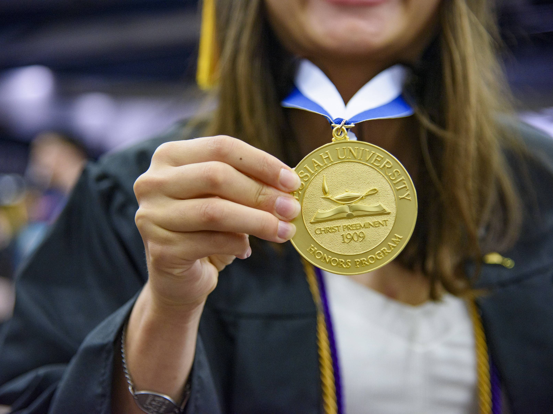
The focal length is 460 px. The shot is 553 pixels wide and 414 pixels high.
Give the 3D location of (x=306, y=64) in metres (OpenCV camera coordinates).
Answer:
(0.07, -0.33, 1.04)

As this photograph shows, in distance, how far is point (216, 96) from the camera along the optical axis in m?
1.32

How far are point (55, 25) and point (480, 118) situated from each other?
7.69 metres

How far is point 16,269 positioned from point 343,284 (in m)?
4.03

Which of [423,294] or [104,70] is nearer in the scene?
[423,294]

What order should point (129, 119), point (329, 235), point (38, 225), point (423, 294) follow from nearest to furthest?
point (329, 235)
point (423, 294)
point (38, 225)
point (129, 119)

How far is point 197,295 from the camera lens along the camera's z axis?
0.76m

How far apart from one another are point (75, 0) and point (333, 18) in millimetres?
6473

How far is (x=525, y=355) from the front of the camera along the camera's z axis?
1.11m

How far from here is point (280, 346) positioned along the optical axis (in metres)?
1.05

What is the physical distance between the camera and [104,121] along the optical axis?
8.69m

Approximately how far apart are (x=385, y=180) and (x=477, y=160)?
1.84 feet

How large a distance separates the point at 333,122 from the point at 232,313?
1.67ft

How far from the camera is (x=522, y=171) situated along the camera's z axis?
53.7 inches

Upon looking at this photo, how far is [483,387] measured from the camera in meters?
1.10

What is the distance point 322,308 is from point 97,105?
8.57m

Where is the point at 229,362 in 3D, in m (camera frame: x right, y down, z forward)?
(-0.11, 0.37, 1.08)

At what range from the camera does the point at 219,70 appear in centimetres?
125

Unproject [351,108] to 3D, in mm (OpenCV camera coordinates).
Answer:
(150, -197, 918)

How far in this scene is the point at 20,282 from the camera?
1109 millimetres

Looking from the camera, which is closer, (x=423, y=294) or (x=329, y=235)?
(x=329, y=235)

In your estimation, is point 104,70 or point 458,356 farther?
point 104,70

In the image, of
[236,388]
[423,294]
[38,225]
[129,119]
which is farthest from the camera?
[129,119]
